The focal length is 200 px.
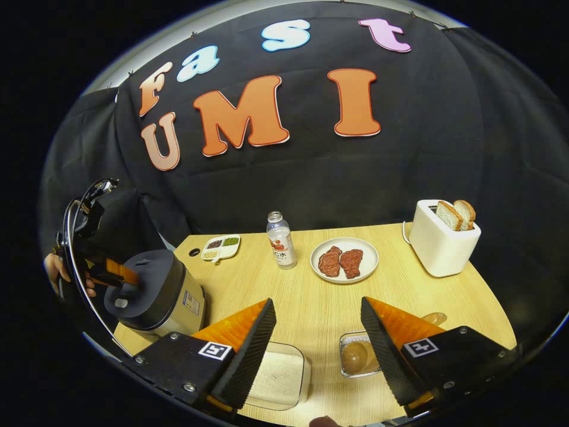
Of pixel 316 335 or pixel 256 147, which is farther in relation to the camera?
pixel 256 147

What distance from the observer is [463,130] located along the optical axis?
16.04 inches

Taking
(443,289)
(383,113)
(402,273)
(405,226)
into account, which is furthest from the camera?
(405,226)

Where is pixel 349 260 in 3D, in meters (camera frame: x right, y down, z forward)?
(0.179, 0.149, 0.499)

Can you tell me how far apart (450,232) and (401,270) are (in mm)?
187

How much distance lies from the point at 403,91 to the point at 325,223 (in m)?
0.653

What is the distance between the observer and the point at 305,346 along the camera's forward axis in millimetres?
293

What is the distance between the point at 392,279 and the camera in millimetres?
404

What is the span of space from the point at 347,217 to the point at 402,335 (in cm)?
66.8

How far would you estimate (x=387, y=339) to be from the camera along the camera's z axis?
0.068m

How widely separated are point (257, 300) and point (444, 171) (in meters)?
0.801

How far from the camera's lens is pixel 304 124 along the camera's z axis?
569 millimetres

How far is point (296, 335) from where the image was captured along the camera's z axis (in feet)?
1.062

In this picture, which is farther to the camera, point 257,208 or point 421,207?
point 257,208

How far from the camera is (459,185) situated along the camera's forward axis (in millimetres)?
514

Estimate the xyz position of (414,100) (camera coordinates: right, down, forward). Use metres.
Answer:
(0.419, -0.451, 0.428)

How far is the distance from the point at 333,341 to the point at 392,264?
296mm

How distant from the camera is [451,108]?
0.385m

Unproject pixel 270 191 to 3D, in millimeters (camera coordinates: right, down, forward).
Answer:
(-54, -96, 723)

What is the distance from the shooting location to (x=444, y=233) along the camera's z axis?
30.6 centimetres

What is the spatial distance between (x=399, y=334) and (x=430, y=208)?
49.5 cm

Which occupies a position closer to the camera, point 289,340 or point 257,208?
point 289,340

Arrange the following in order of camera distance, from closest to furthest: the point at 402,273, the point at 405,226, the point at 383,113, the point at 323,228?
1. the point at 402,273
2. the point at 383,113
3. the point at 405,226
4. the point at 323,228
